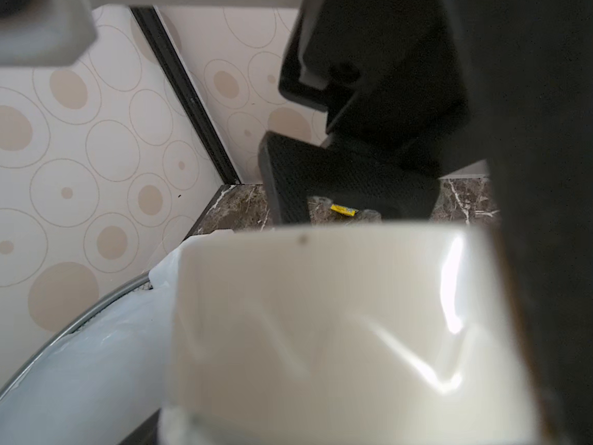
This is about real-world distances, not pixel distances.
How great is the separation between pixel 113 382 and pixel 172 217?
552 millimetres

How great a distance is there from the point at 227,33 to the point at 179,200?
1.150 feet

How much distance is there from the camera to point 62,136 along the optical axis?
0.640 m

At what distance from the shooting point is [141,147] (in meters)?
0.765

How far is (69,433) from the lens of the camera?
0.281 m

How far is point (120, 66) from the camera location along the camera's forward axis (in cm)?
72.3

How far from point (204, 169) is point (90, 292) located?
357 millimetres

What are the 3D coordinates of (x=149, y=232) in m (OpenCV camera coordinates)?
(-0.292, 0.020, 0.780)

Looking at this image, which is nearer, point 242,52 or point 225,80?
point 242,52

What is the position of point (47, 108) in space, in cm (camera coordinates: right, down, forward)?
(-37.8, -16.6, 62.0)

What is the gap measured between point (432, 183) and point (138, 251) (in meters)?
0.727

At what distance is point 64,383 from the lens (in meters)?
0.281

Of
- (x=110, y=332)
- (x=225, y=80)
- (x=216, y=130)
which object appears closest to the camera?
(x=110, y=332)

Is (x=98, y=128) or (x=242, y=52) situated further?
(x=242, y=52)

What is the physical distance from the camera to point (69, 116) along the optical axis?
64.7 cm

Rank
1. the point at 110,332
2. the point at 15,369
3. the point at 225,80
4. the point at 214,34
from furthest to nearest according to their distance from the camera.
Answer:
the point at 225,80
the point at 214,34
the point at 15,369
the point at 110,332

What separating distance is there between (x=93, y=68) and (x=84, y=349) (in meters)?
0.552

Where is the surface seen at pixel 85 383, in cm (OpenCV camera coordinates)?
(-15.5, 11.4, 29.2)

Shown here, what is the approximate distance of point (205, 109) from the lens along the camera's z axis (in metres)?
0.870

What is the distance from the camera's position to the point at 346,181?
120mm

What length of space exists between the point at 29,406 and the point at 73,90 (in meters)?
0.537

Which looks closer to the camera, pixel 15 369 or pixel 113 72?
pixel 15 369

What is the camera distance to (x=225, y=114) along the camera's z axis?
863 millimetres
